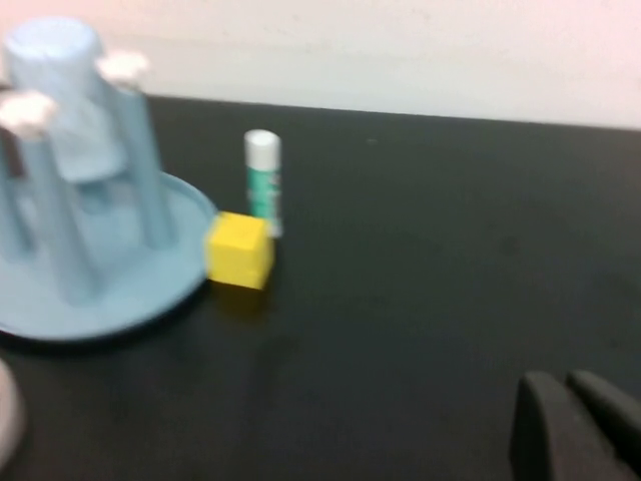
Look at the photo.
Of the spot at pixel (x=538, y=460) and the spot at pixel (x=400, y=243), the one sitting further away is the spot at pixel (x=400, y=243).
Of the spot at pixel (x=214, y=379) and the spot at pixel (x=440, y=284), the lower depth value goes to the spot at pixel (x=214, y=379).
The real-world distance between the spot at pixel (x=538, y=460) and the spot at pixel (x=400, y=243) is approximately 13.3 inches.
